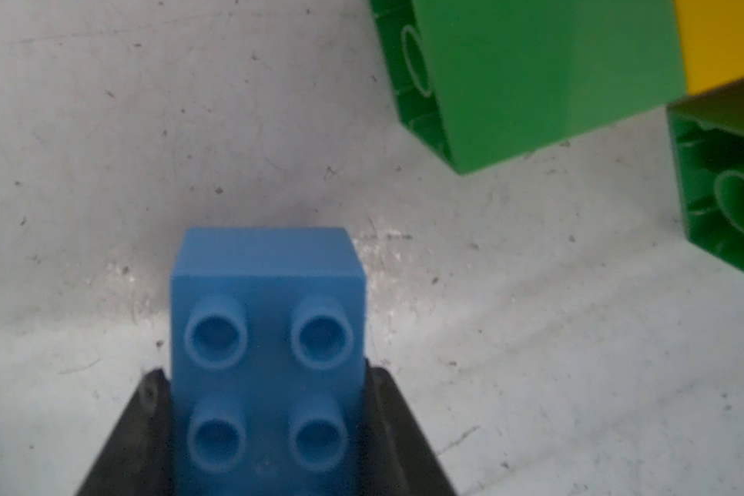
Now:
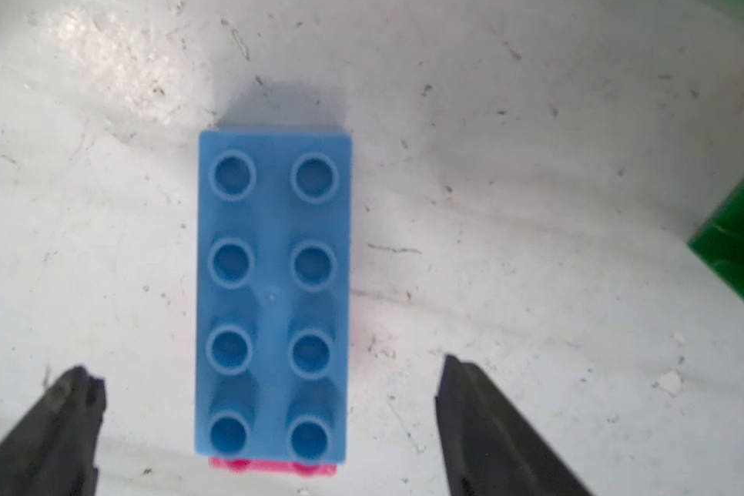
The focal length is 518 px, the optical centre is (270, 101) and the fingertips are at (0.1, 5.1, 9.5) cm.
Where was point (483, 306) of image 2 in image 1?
[574, 422]
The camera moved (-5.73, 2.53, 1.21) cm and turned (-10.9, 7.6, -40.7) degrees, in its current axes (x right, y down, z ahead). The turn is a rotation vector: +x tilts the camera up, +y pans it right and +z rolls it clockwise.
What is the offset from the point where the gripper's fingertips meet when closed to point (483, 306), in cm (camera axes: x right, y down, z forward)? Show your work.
Match in image 1: (574, 422)
Lens distortion: small
Without the rotation = (574, 422) rotated by (10.9, -7.6, 40.7) degrees = (260, 375)
Parallax in x = 260 − 483 = -223 px
Pixels from centre = 260 − 270 = -10 px
Depth = (focal length × move right − pixels from centre × move ahead) / parallax = (518 × (-5.73) − (-10) × 1.21) / (-223) = (-2968.14 − (-12.1)) / (-223) = -2956.04 / (-223) = 13.3 cm
Right of the camera ≈ 5.5 cm
Down from the camera ≈ 4.9 cm
Offset = (right, down, depth) − fingertips = (5.5, 4.9, 13.3) − (0.1, 5.1, 9.5) = (5.4, -0.2, 3.8) cm
Between the fingers? no
